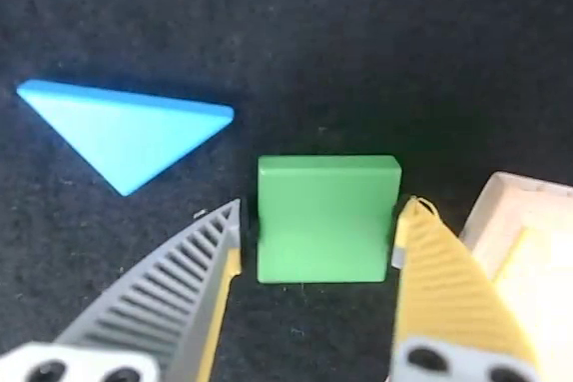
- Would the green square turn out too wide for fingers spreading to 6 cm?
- no
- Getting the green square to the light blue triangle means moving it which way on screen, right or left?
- left
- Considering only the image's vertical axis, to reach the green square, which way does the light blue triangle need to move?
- down
